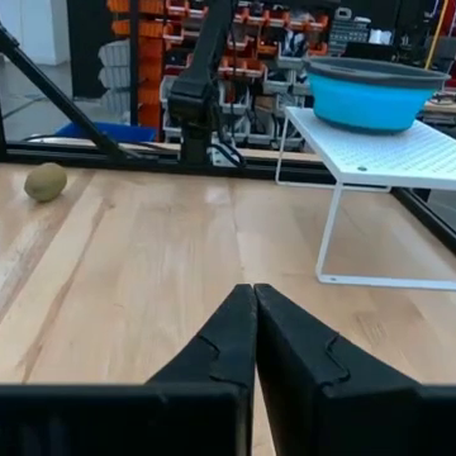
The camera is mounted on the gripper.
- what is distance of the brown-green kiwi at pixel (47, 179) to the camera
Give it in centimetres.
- Looks like 59.6 centimetres.
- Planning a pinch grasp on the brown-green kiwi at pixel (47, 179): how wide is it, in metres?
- 0.063 metres or so.
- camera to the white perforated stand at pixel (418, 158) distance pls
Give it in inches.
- About 18.5 inches from the camera.
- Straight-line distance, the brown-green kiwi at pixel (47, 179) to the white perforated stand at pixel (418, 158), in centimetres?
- About 49.5 centimetres, straight-line.
